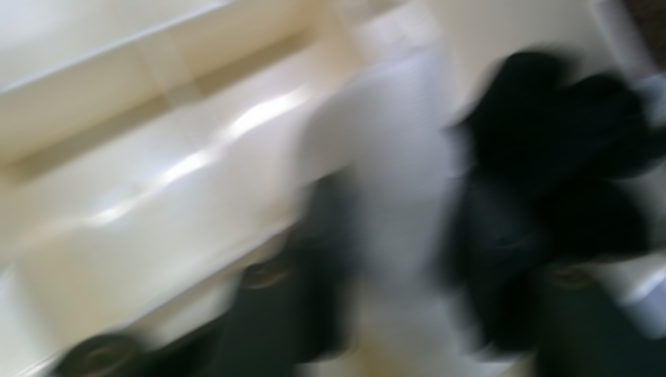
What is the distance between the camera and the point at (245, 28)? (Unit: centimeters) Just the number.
14.3
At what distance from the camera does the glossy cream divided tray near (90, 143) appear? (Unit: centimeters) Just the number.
15.2
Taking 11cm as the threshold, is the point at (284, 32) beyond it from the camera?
Yes
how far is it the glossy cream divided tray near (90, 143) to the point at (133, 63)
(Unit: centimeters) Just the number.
4.3
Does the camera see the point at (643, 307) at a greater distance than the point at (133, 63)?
Yes
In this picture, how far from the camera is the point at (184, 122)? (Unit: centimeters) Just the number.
16.1
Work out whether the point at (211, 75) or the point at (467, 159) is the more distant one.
point at (211, 75)
